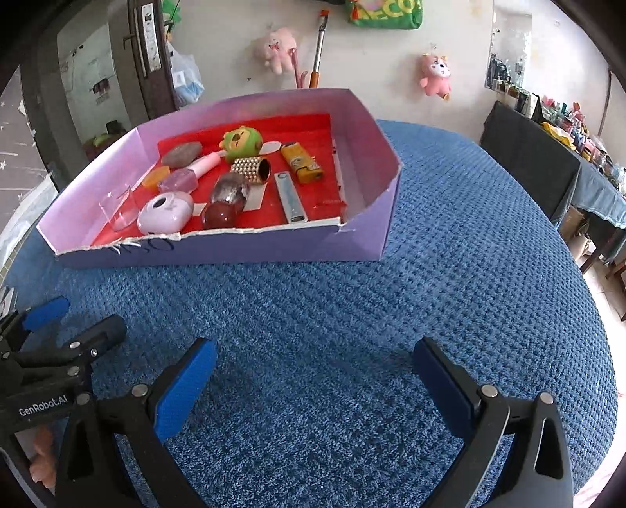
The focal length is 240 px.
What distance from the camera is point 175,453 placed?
0.078 meters

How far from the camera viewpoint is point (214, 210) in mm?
152

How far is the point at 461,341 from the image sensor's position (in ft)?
0.365

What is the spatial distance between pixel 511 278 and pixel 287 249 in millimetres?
163

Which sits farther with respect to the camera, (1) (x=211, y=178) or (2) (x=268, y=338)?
(1) (x=211, y=178)

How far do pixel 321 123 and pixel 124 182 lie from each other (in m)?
0.275

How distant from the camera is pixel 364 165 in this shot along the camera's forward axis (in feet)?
0.573

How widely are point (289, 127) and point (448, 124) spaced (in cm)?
116.9

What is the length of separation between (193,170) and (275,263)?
0.500 feet

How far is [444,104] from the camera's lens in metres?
0.854

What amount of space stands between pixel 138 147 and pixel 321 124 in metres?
0.268

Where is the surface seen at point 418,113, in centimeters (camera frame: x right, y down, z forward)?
(52.4, -79.1, 93.0)

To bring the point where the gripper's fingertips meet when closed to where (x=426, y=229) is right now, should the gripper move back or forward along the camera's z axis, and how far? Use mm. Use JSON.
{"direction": "forward", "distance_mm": 36}

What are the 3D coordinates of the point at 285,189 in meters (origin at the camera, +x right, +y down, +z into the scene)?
(-0.022, -0.064, 0.178)

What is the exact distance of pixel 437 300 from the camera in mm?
128

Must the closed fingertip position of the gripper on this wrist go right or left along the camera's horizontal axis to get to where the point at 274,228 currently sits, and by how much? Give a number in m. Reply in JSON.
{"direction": "left", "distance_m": 0.020}

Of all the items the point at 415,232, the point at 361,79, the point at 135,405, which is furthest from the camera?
the point at 361,79

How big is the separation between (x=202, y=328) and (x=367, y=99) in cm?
119.6

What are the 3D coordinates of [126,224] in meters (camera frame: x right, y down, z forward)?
(-0.183, -0.046, 0.179)

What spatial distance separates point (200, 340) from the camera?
10.0 cm

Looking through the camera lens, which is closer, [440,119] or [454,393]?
[454,393]

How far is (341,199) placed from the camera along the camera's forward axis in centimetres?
18.3

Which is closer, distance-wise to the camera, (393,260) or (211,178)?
(393,260)

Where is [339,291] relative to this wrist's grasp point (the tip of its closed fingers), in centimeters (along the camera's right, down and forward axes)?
(1.3, -2.5, 0.6)

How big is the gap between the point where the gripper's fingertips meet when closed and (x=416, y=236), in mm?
101

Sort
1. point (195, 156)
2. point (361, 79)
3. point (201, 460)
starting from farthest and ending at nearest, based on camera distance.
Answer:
point (361, 79), point (195, 156), point (201, 460)

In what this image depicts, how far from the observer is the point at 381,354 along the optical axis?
11.2 cm
